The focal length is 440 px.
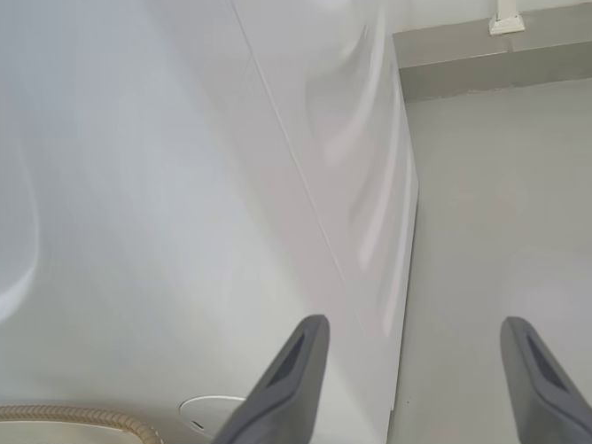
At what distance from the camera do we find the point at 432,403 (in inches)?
16.26

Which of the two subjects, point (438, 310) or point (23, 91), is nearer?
point (23, 91)

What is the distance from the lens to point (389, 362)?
412 mm

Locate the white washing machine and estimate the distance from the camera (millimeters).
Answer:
(146, 161), 214 millimeters

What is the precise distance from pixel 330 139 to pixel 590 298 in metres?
0.364

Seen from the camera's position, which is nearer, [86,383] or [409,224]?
[86,383]

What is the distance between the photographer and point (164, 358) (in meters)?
0.326

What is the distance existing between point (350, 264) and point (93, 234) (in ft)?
0.531

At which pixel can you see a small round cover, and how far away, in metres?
(213, 412), 0.369 metres

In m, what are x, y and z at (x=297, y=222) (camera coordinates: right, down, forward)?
(0.001, 0.001, 0.249)

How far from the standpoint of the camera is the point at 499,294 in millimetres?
491

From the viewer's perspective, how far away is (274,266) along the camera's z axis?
0.236 m

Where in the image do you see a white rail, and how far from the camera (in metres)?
(505,24), 0.944 metres

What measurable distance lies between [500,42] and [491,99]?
13.0 cm

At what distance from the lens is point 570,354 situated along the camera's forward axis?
1.292 feet

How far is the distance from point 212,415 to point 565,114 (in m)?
0.776

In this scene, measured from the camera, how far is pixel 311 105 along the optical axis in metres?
0.287

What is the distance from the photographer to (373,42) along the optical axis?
479 millimetres

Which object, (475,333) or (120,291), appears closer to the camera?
(120,291)

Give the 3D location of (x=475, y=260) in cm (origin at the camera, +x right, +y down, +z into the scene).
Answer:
(23.7, 4.7, 55.2)
